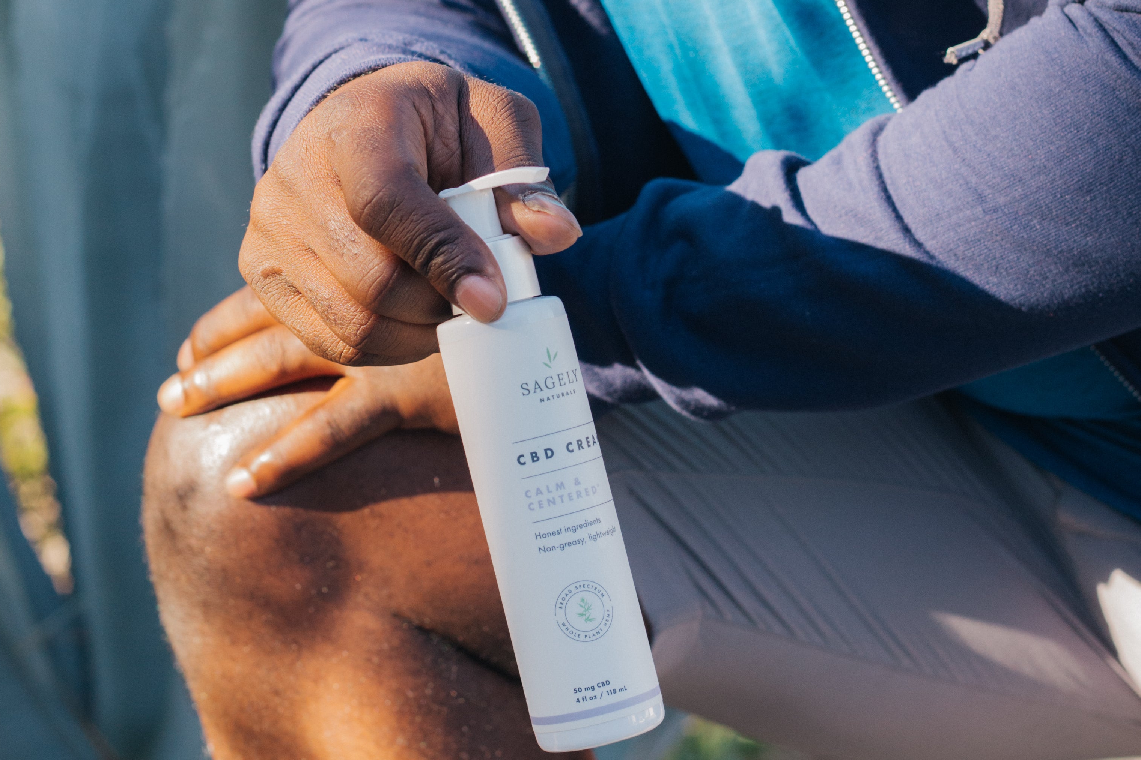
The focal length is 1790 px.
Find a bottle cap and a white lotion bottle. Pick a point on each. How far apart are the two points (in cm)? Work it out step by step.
Bottle cap: pixel (491, 230), depth: about 52.3 cm
White lotion bottle: pixel (545, 501), depth: about 52.1 cm
Gap across the image: about 8.0 cm
Depth gap = 52.3 - 52.1 = 0.2 cm
Distance = sqrt(gap across the image^2 + depth gap^2) = sqrt(8.0^2 + 0.2^2) = 8.0 cm
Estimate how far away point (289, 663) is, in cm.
64.5
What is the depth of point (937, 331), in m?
0.573
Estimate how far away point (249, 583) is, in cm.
64.7
